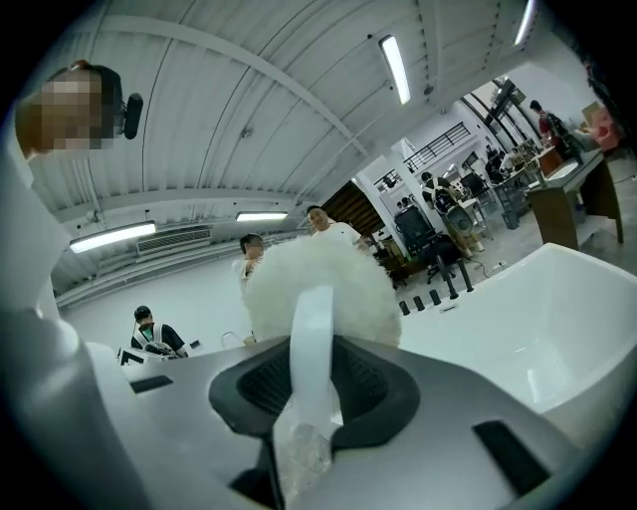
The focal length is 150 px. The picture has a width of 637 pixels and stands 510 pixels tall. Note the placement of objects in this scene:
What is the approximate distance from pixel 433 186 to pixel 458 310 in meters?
2.224

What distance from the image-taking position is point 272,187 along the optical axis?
2586mm

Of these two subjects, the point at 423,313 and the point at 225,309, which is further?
the point at 225,309

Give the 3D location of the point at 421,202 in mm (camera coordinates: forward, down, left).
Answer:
(2534, -1163, -1986)

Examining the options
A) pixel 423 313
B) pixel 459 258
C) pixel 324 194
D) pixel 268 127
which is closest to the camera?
pixel 423 313

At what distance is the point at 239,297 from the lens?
9.784ft

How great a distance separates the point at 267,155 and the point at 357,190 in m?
2.774

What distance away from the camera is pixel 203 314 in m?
2.348

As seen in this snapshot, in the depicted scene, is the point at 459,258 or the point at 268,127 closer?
the point at 268,127

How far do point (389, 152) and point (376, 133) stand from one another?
47.3 centimetres

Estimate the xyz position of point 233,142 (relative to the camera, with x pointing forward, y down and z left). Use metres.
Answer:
(1.368, -1.399, 1.014)

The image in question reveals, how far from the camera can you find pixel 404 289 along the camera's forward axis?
8.480 feet

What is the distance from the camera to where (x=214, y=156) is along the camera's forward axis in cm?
138.0

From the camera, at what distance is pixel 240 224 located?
3041 millimetres

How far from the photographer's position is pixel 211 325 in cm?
236.3

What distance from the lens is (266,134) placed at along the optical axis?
151.6 centimetres

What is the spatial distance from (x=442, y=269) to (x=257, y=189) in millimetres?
2773
